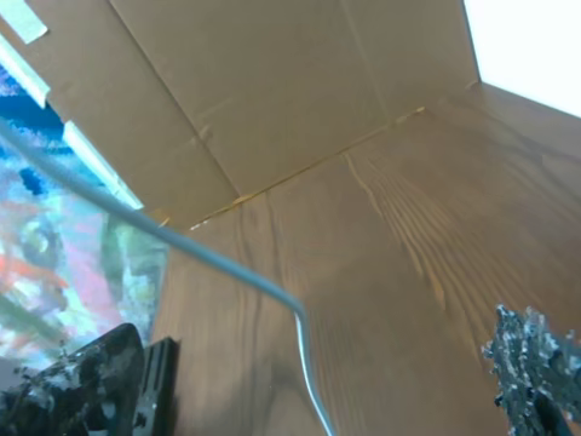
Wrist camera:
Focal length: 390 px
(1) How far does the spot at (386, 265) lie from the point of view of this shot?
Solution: 55.4 centimetres
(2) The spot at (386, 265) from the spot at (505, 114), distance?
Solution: 39.6 centimetres
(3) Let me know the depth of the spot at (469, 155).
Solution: 66.2 centimetres
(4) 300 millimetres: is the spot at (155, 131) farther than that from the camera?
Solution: Yes
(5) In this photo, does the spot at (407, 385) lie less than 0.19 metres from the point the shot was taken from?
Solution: No
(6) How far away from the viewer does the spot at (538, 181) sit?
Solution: 54.2 centimetres
